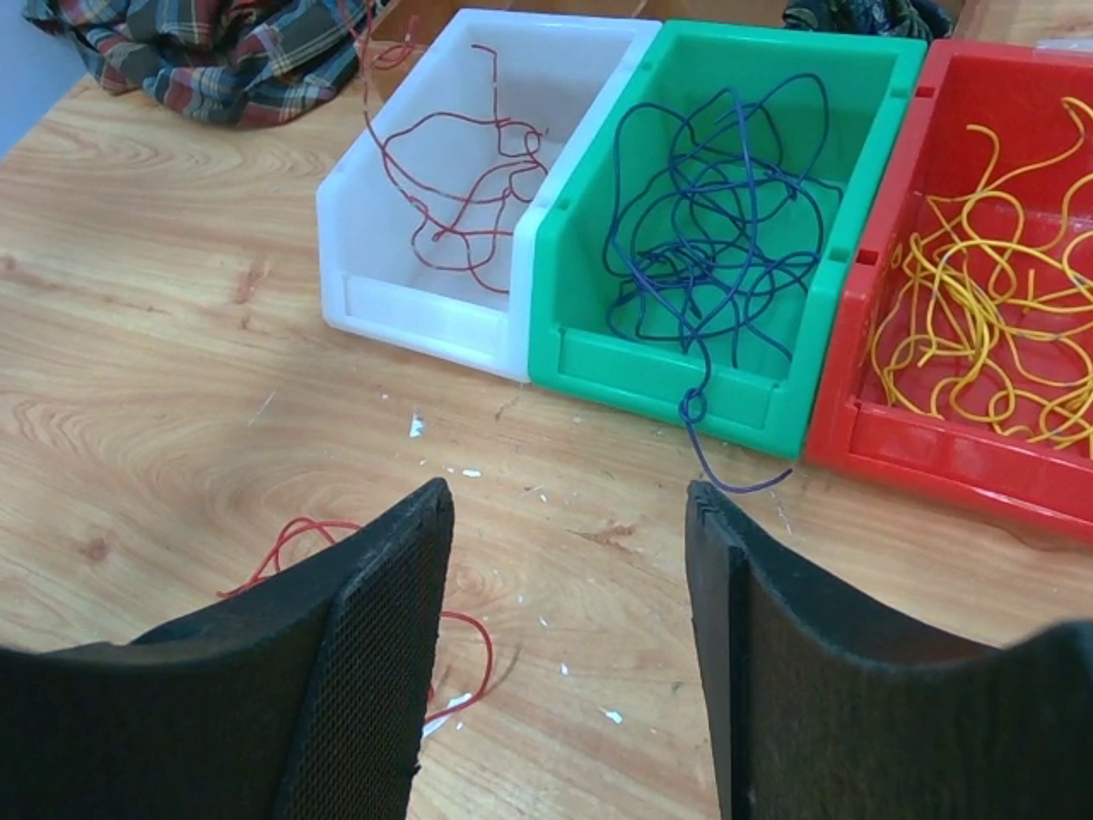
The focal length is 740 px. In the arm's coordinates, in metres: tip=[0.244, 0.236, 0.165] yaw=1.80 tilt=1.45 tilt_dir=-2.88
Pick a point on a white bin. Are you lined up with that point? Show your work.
White bin: at (402, 303)
Going straight down, the gripper lands at: (672, 677)
Gap right in the image ~ -0.114 m
Gap up in the image ~ 0.164 m
Image right, in the arm's axes = (cos(yaw), sin(yaw)) = (cos(1.80), sin(1.80)) = (-0.227, 0.974)
Image up, in the arm's axes = (-sin(yaw), cos(yaw)) = (-0.974, -0.227)
Move = gap right * image right + gap up * image up = -0.114 * (-0.227, 0.974) + 0.164 * (-0.974, -0.227) = (-0.134, -0.148) m
Target = tip + move = (0.244, 0.236) + (-0.134, -0.148) = (0.110, 0.088) m
Length of the move = sqrt((-0.134)**2 + (-0.148)**2) = 0.200 m
Lined up (within 0.02 m)? 0.200 >= 0.02, so no
